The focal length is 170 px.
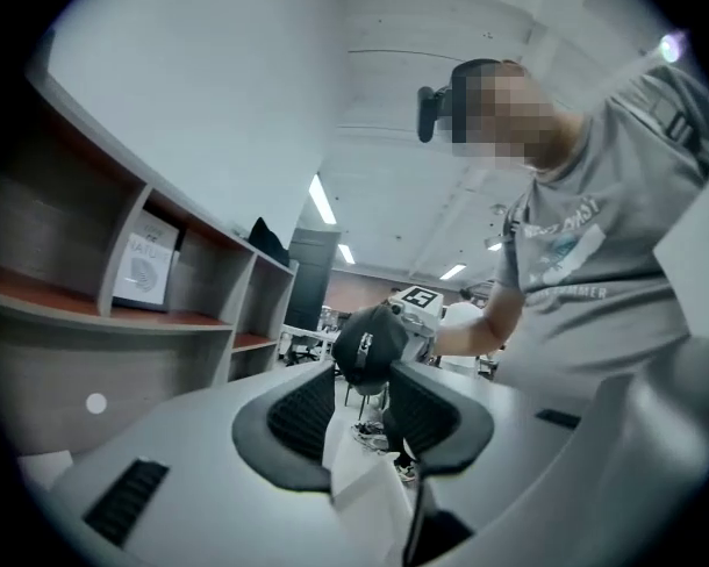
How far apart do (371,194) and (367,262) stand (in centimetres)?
278.9

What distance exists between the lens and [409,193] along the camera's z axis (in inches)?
85.50

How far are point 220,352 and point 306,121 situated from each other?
1013 mm

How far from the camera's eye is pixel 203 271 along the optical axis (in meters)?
0.41

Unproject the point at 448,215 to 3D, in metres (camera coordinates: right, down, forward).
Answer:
(1.305, -0.951, 2.177)

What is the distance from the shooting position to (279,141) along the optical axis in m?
0.55

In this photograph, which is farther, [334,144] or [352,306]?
[352,306]

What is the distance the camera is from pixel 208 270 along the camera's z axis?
1.404 ft

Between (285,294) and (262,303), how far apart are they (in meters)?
0.11

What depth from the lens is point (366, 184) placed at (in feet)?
7.17

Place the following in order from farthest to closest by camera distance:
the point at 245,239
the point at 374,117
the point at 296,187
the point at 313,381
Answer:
the point at 374,117 > the point at 296,187 > the point at 245,239 > the point at 313,381

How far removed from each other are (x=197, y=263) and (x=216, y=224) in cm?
17.0

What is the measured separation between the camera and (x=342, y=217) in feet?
10.41

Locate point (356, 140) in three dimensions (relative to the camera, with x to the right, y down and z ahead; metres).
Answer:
(0.007, -1.506, 1.529)

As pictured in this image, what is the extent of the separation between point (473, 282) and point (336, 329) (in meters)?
4.22

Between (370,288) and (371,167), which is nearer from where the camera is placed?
(371,167)

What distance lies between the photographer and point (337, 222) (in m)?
3.39

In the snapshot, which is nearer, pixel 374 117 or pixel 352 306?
pixel 374 117

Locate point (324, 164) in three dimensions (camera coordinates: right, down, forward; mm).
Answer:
(-386, -1509, 1956)

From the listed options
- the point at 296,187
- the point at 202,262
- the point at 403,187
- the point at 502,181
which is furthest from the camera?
the point at 403,187

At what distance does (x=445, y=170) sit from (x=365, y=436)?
9.194 ft

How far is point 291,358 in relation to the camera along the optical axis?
284.4 centimetres

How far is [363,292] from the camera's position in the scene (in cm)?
486.3
